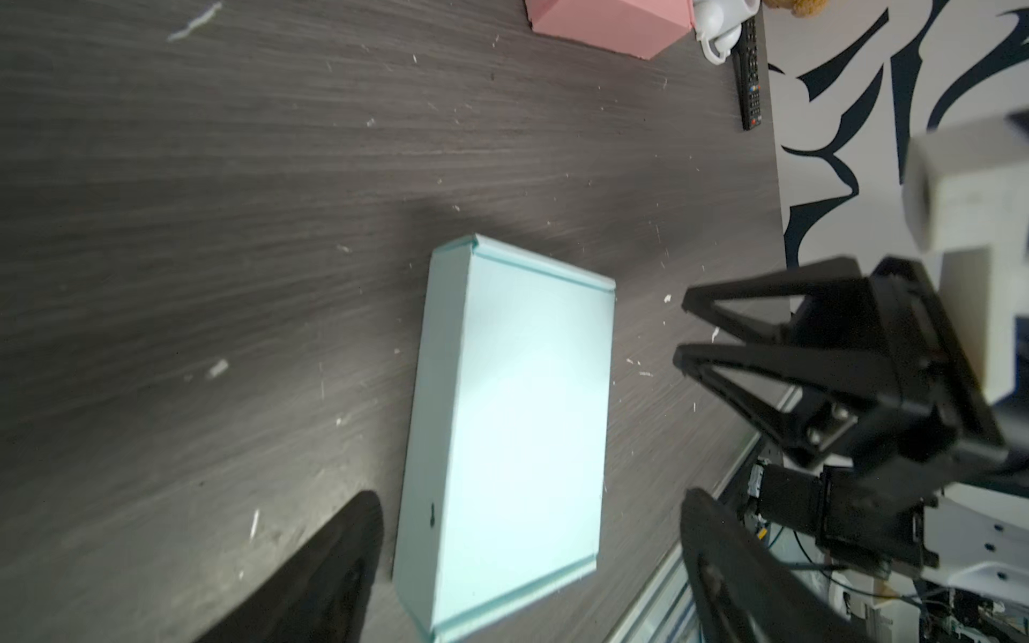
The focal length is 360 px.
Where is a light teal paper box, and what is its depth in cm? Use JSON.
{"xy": [498, 537], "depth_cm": 15.4}
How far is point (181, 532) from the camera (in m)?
0.12
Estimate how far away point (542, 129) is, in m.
0.24
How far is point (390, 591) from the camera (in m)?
0.17
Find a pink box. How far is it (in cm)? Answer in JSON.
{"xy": [634, 28], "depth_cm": 26.4}
